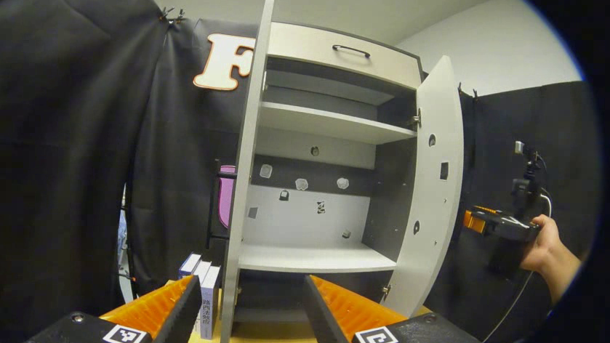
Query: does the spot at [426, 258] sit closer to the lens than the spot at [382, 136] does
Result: Yes.
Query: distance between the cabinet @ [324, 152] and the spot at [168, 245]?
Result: 735 mm.
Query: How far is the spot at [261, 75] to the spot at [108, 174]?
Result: 604 mm.
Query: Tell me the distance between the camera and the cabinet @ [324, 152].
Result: 838 mm.
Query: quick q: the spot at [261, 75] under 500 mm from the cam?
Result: Yes.
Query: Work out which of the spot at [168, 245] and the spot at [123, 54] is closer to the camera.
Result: The spot at [123, 54].
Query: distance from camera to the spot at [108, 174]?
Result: 517 mm.
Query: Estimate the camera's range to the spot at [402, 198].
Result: 679 mm.
